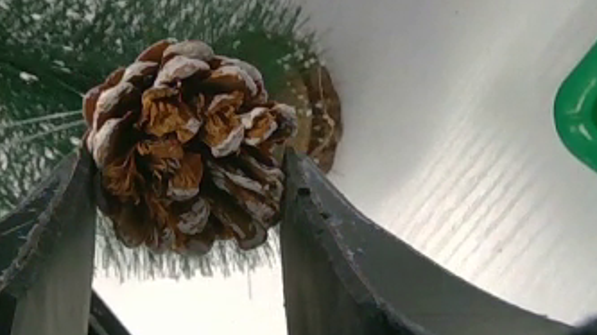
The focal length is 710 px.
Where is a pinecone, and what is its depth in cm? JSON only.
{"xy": [185, 138], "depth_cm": 13.3}
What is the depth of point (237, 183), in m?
0.133
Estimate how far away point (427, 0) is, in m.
0.319
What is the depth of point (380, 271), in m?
0.085
